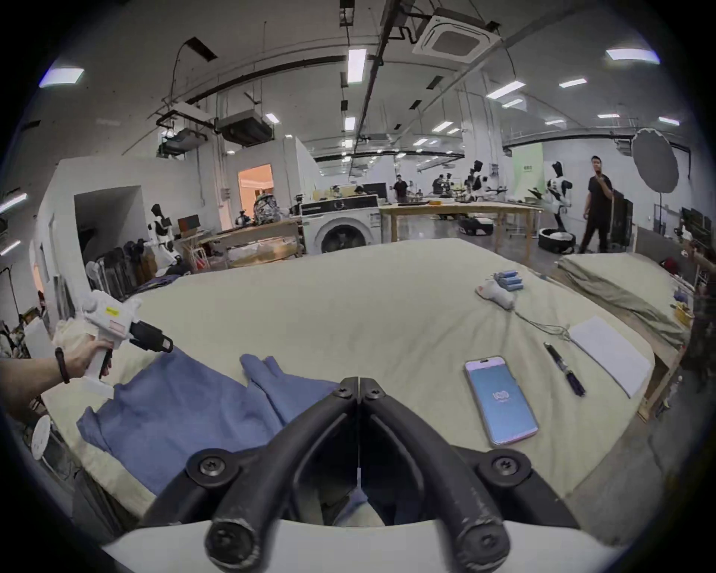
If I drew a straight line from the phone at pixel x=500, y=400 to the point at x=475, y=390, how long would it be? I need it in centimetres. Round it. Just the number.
4
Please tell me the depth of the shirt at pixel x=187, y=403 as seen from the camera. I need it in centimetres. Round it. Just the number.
26
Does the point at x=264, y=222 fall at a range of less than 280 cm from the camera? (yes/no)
yes
